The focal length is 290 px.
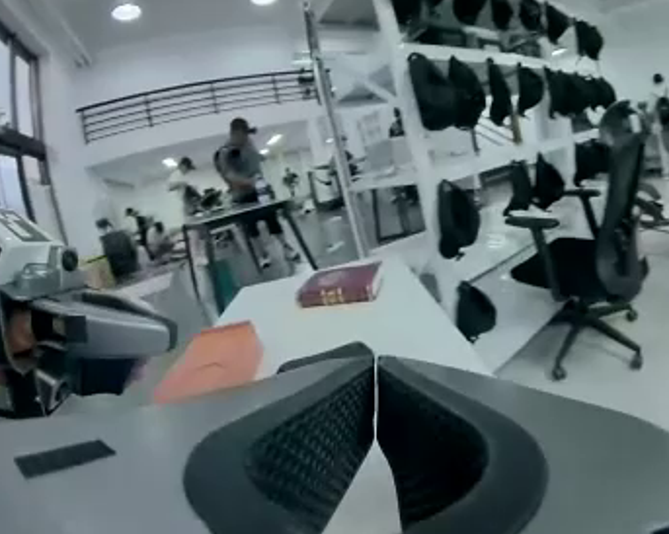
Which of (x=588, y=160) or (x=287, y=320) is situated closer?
(x=287, y=320)

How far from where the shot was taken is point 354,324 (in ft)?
2.251

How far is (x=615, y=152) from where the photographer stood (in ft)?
2.253

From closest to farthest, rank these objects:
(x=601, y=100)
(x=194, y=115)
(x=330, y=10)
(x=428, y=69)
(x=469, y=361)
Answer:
(x=469, y=361) < (x=428, y=69) < (x=330, y=10) < (x=601, y=100) < (x=194, y=115)

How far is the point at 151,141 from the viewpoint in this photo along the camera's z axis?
483.1 cm

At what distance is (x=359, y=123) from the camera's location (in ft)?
18.936

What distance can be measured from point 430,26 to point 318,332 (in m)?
1.203

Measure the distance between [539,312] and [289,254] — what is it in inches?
100.71

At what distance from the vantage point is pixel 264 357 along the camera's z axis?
648 millimetres

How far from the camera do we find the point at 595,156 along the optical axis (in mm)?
1241

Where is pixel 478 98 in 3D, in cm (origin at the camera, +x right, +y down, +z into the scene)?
(48.1, -56.1, 80.3)

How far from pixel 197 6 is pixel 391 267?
643.0 cm

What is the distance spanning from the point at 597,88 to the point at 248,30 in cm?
641.4

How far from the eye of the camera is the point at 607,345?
3.623 feet

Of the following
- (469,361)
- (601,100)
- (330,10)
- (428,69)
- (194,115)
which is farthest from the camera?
(194,115)

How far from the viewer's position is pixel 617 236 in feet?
2.755

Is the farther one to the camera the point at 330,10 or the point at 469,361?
the point at 330,10

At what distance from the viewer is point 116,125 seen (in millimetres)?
4424

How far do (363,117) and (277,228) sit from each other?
3.952 meters

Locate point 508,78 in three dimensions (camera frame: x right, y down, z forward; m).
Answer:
(0.720, -0.775, 0.929)

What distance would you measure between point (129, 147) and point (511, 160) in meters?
6.062

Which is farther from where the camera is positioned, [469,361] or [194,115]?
[194,115]

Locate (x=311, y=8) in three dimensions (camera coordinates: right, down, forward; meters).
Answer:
(-0.161, -1.220, 1.087)
